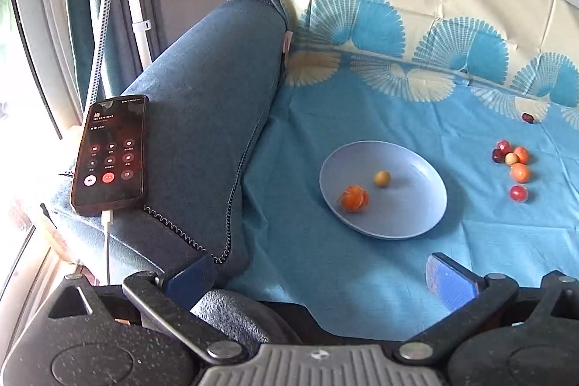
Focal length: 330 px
Width-wise, the orange fruit at pixel (354, 199) comes in at 4.0 cm.
Comparing the small yellow fruit at pixel (381, 179) with the phone at pixel (109, 171), the nearer to the camera is the phone.
The pale blue plate at pixel (400, 211) is approximately 20.0 cm in width.
The picture puts the orange fruit at pixel (354, 199) at a depth of 45.6 cm.
The camera is separated from the pale blue plate at pixel (400, 211) by 47.9 cm.
